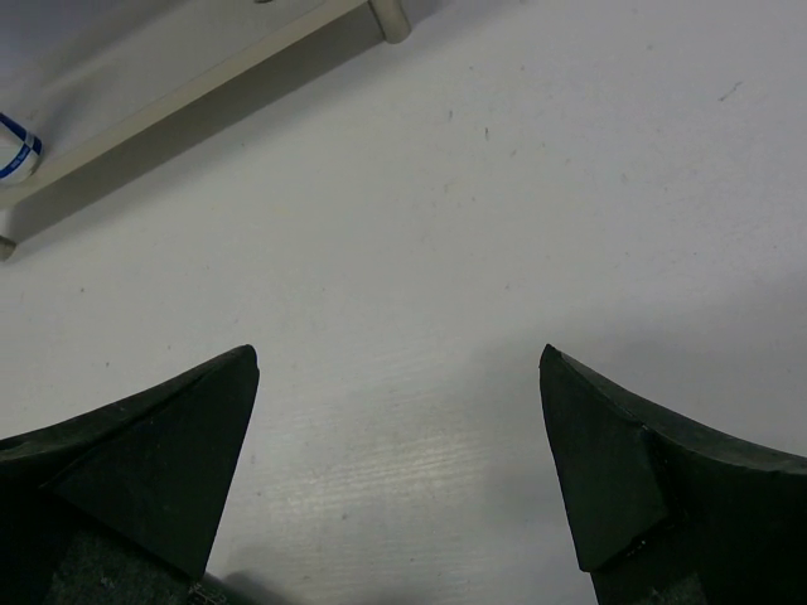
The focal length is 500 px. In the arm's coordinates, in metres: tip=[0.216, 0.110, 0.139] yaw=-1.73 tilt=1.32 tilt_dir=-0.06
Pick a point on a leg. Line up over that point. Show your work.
Leg: at (399, 25)
Going straight down, the gripper lands at: (500, 434)
Gap right in the picture ≈ -0.059 m
Gap up in the picture ≈ 0.339 m
Picture right, in the arm's axes = (cos(yaw), sin(yaw)) = (cos(-1.73), sin(-1.73)) = (-0.159, -0.987)
Picture up, in the arm's axes = (-sin(yaw), cos(yaw)) = (0.987, -0.159)
Move = gap right × picture right + gap up × picture up = -0.059 × (-0.159, -0.987) + 0.339 × (0.987, -0.159) = (0.344, 0.004) m
Target = tip + move = (0.216, 0.110) + (0.344, 0.004) = (0.560, 0.114) m
Distance to move = √(0.344² + 0.004²) = 0.344 m
Lined up already (within 0.02 m)? 0.344 ≥ 0.02, so no
